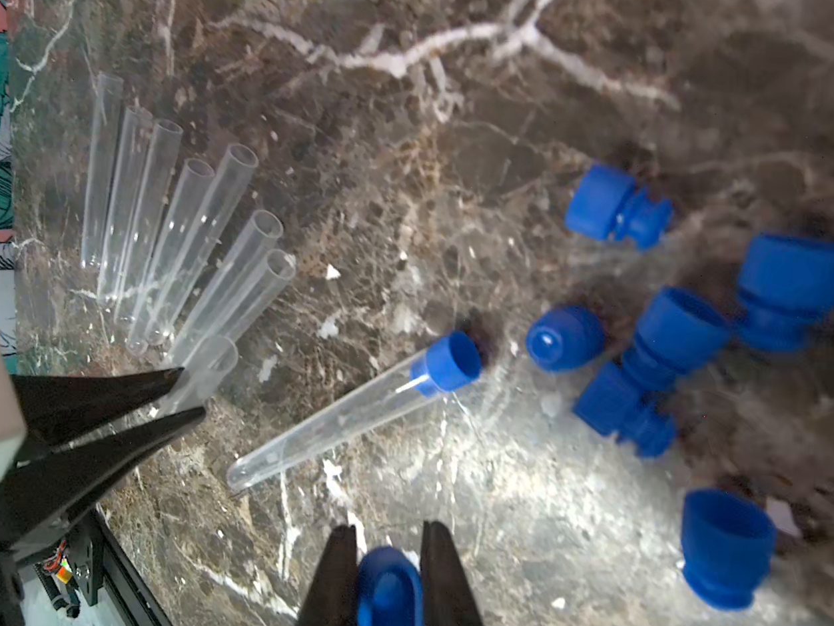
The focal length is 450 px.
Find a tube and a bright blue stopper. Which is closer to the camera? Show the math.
Tube: at (105, 124), depth ≈ 34.4 cm
Bright blue stopper: at (567, 335), depth ≈ 10.7 cm
Depths: 10.7 < 34.4
Closer to the camera: bright blue stopper
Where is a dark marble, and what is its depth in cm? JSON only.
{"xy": [771, 47], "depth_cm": 9.4}
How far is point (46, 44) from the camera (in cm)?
45.0
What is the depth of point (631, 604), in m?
0.12
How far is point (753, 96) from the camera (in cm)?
9.6
